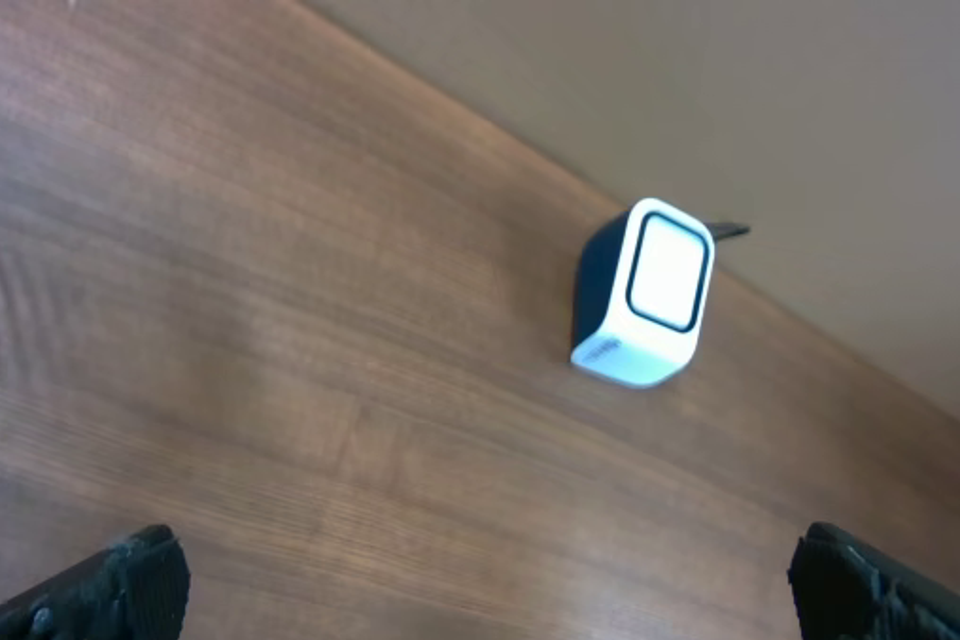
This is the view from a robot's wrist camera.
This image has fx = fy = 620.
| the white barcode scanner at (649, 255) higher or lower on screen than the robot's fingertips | Higher. |
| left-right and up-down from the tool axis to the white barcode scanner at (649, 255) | Right: 12 centimetres, down: 7 centimetres. |
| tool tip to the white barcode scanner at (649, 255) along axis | 37 centimetres. |
